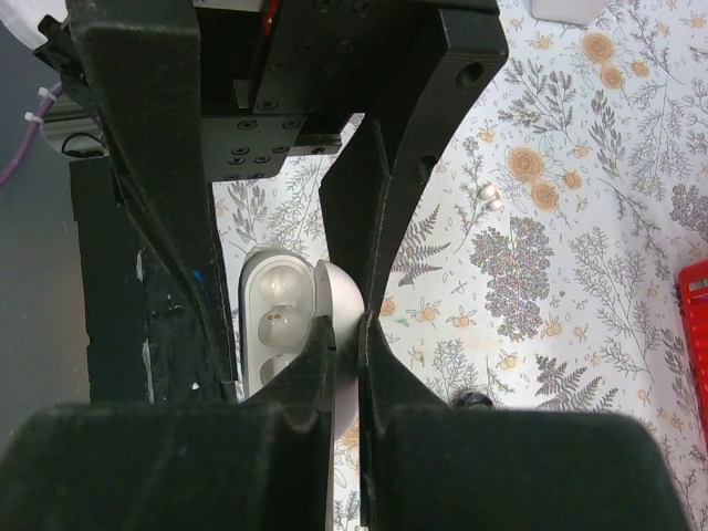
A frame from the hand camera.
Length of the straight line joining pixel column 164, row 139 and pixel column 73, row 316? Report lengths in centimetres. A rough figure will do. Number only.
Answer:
39
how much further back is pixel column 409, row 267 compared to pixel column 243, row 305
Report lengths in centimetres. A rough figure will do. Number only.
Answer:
30
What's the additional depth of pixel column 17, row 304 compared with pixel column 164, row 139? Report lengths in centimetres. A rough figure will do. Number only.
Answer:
31
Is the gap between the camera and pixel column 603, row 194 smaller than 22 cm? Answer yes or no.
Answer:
No.
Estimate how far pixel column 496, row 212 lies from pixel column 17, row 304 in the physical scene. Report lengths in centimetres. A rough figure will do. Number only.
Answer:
49
